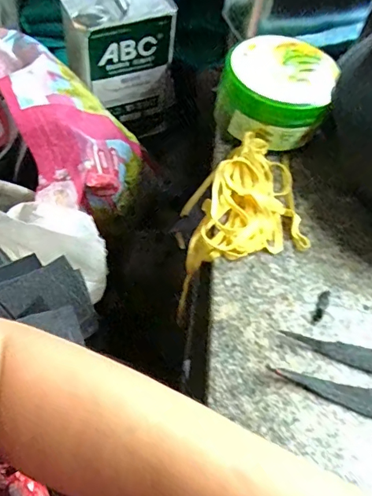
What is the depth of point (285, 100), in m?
0.395
